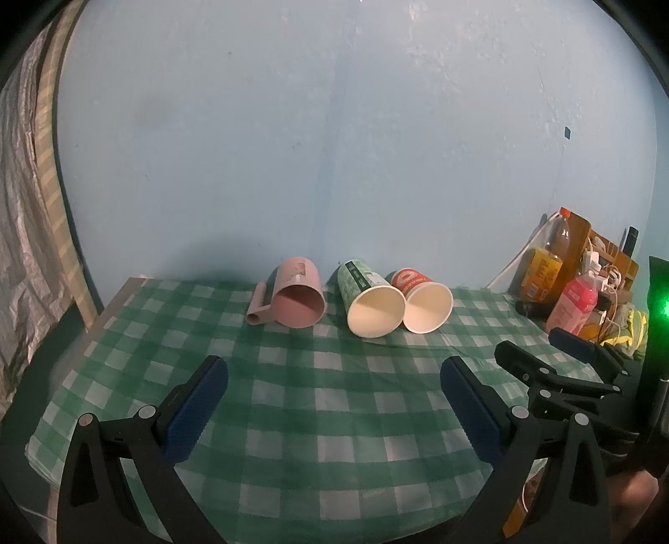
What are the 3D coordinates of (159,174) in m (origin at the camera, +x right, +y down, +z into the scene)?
(-0.279, -0.174, 0.320)

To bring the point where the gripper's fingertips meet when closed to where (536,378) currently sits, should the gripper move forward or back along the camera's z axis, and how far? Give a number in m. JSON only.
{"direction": "back", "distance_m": 0.021}

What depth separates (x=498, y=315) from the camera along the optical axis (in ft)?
1.559

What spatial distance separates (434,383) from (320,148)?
1.219 feet

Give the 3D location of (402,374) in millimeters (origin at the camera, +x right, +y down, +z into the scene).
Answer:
(91, 121, 316)

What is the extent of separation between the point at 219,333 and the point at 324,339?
147 mm

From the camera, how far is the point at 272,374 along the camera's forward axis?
0.285 meters

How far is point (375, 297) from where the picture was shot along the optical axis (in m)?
0.374

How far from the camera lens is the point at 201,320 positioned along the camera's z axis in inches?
13.33

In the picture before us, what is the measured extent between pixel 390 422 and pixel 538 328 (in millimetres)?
452

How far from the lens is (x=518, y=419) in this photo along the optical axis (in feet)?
0.192

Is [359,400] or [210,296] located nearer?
[359,400]

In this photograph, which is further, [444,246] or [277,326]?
[444,246]

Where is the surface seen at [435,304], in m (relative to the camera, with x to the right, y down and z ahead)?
(0.174, 0.038, 0.413)

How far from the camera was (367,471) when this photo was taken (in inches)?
7.74

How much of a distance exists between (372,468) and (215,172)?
1.429 ft

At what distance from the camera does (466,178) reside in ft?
1.328

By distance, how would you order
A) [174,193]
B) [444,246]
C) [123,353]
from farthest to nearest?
[444,246] > [174,193] > [123,353]

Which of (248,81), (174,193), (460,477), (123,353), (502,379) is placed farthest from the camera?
(174,193)

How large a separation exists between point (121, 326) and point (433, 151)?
1.869 ft

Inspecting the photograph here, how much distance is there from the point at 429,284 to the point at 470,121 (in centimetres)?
30.8

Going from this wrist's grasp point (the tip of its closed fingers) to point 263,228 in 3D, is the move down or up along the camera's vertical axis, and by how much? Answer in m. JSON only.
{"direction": "up", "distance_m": 0.122}

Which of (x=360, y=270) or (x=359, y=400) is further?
(x=360, y=270)

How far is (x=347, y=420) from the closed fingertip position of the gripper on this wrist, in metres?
0.163

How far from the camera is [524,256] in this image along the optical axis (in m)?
0.518

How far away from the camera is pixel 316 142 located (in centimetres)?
34.5

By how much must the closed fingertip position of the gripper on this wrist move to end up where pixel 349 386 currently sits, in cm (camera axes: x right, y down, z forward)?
(2.1, 8.9, 15.8)
